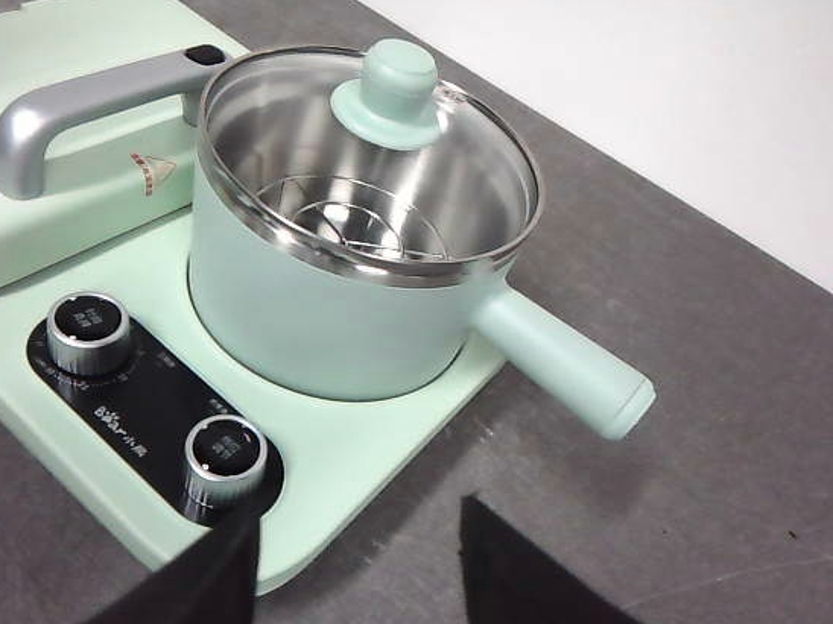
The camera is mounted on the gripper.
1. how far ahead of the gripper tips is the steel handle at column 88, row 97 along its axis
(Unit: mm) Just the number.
224
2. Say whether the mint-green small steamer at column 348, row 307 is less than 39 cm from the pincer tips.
yes
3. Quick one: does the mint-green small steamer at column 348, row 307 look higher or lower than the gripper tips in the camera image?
higher
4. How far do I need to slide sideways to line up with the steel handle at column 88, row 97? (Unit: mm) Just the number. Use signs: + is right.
-120
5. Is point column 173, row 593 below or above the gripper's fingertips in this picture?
below
